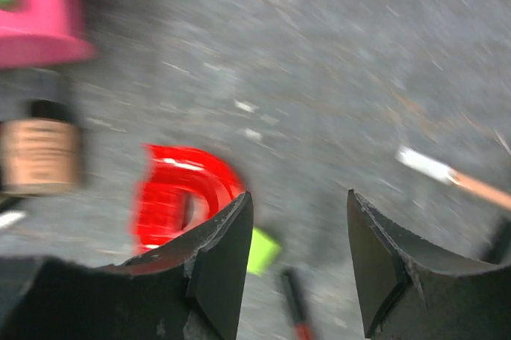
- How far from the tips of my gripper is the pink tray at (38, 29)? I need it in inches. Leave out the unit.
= 8.4
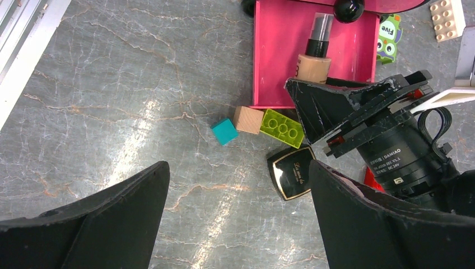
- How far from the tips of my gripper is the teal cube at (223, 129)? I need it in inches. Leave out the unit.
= 6.0
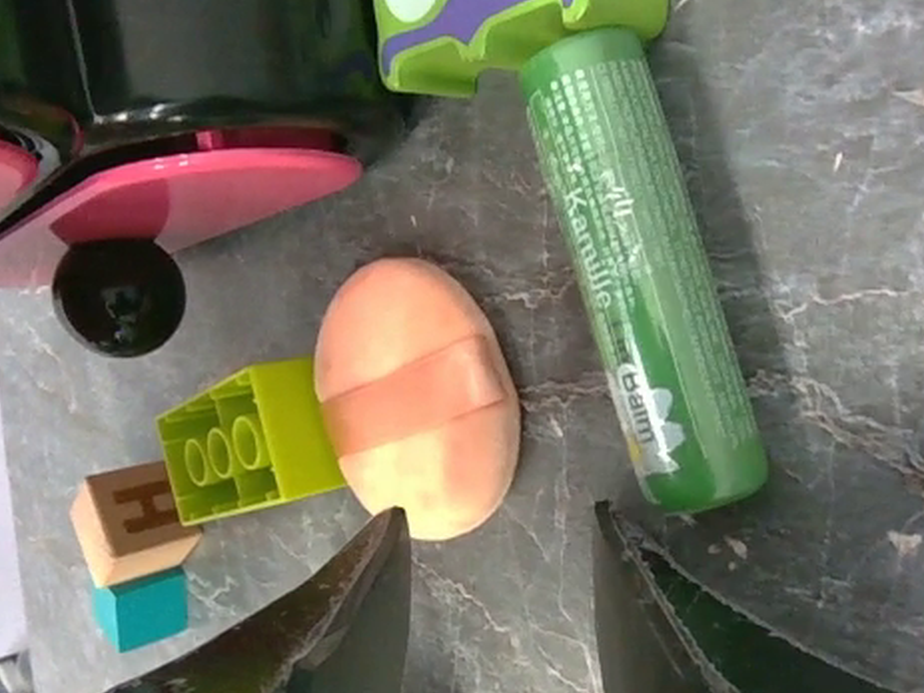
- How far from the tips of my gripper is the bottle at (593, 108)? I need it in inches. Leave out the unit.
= 2.8
